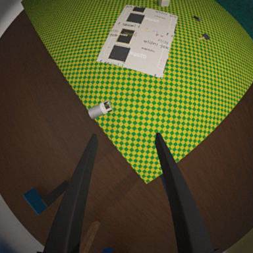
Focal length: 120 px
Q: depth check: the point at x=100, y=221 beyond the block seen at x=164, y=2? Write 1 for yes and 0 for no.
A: 1
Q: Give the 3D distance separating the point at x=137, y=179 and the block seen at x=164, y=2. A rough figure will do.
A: Approx. 1490 mm
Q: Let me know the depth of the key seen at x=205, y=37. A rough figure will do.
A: Approx. 291 mm
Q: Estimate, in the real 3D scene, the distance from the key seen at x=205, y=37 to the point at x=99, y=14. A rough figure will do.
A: Approx. 410 mm
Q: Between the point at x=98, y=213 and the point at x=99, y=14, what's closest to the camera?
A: The point at x=99, y=14
